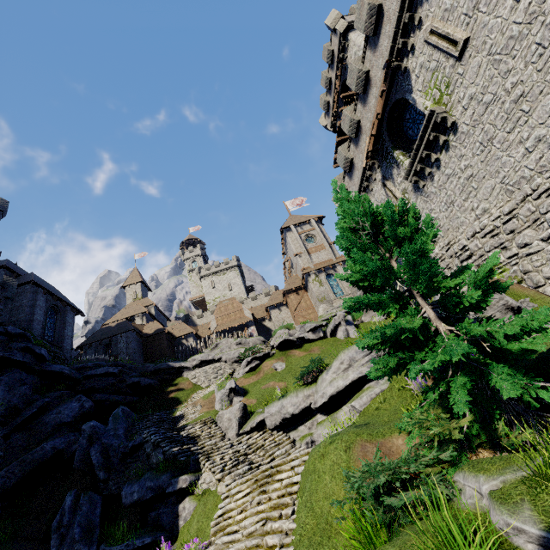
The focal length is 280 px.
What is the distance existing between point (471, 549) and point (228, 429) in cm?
1466

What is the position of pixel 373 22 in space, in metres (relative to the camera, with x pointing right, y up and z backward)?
(5.39, 13.81, -15.05)

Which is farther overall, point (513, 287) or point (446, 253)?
point (446, 253)

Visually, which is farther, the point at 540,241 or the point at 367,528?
the point at 540,241

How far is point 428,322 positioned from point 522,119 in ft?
31.9

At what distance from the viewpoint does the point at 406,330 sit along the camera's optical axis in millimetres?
6156

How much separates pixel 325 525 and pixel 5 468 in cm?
2146

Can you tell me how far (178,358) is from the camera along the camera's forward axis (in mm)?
32656

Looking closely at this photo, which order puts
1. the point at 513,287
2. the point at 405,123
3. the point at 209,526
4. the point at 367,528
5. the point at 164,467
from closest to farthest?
the point at 367,528, the point at 209,526, the point at 513,287, the point at 164,467, the point at 405,123

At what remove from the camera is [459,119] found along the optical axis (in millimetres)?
12758

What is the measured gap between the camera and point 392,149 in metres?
17.6

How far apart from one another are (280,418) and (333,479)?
7.40 m

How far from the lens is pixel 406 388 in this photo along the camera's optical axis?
29.9ft

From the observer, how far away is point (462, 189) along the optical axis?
13.7 metres

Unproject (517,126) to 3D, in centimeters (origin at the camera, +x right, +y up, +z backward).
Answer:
(932, 569, -1055)

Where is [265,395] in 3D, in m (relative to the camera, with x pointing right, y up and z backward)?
(-0.67, -8.14, -18.53)

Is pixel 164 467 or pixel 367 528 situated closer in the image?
pixel 367 528

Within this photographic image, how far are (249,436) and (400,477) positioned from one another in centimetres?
1114

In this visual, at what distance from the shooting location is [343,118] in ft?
67.7

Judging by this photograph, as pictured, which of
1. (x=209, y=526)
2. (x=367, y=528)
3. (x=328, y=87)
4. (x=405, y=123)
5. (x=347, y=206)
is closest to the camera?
(x=367, y=528)

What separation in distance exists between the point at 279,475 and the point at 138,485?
27.3 ft

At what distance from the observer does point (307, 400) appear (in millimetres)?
12977

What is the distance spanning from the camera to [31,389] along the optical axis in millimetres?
20562
